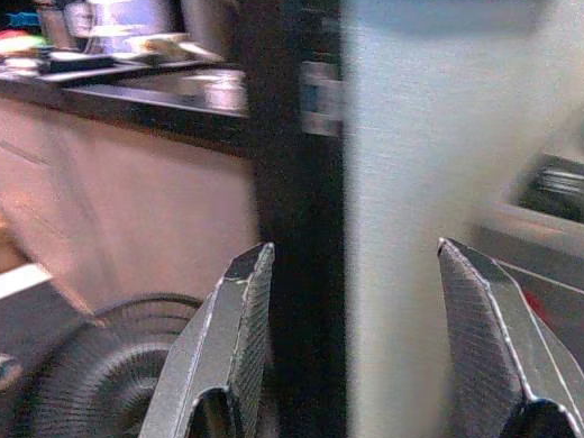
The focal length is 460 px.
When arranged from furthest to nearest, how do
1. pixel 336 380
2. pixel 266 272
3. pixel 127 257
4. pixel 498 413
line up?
1. pixel 127 257
2. pixel 336 380
3. pixel 266 272
4. pixel 498 413

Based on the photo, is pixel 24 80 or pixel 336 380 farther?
pixel 24 80

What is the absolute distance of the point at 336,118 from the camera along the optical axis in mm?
449

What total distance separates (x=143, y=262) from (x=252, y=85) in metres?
0.61

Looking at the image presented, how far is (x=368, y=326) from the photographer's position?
627 mm

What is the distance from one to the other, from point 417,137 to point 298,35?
241mm

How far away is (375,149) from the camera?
0.52 m

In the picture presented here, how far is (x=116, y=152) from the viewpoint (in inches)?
35.53

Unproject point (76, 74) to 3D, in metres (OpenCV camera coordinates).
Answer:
(-0.480, -0.323, 1.010)

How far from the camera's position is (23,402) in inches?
22.71

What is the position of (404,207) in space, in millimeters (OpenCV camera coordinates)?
(151, -16, 611)

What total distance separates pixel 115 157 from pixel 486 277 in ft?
3.03

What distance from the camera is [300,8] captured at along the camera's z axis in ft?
1.32

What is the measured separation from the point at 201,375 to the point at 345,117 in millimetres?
409

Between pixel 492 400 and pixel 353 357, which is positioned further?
pixel 353 357

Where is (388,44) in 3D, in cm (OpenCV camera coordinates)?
(10.3, -18.7, 48.1)

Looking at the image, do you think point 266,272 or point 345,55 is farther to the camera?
point 345,55

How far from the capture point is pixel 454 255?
101 millimetres

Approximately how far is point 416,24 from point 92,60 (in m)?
0.88

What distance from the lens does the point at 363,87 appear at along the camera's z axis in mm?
472

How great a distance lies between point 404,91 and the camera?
534mm

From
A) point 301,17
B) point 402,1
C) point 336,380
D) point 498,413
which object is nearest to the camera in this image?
point 498,413

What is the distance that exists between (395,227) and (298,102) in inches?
9.64
